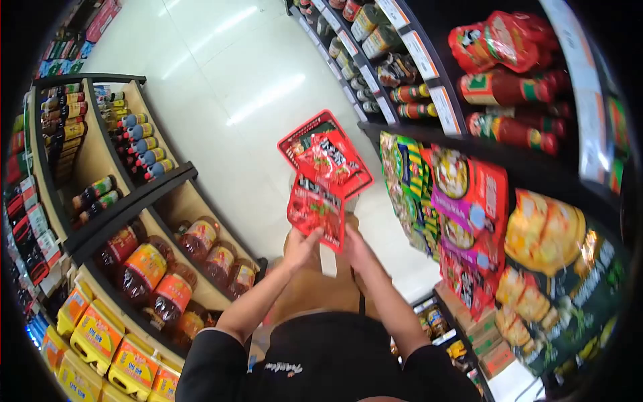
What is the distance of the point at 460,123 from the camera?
0.982 ft

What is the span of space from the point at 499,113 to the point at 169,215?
4.263 ft

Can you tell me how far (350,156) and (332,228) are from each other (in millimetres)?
572

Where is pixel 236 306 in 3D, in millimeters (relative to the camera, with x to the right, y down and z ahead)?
(-171, 212, 359)

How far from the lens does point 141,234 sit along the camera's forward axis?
57.5cm

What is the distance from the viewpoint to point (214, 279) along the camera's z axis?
0.84 m

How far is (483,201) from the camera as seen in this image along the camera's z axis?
288 mm

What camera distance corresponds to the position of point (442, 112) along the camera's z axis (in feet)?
1.06

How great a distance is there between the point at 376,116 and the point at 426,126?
1.193 ft

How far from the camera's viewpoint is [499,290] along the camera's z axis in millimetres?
252

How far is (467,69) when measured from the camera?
0.836 feet

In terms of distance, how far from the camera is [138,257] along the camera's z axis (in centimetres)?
47.6

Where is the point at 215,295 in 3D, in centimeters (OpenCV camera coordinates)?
(-46.0, 40.5, 76.0)

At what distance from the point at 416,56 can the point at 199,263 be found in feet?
3.44

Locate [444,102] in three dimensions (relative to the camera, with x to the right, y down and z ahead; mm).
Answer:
(232, -188, 304)

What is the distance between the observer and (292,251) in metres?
0.46
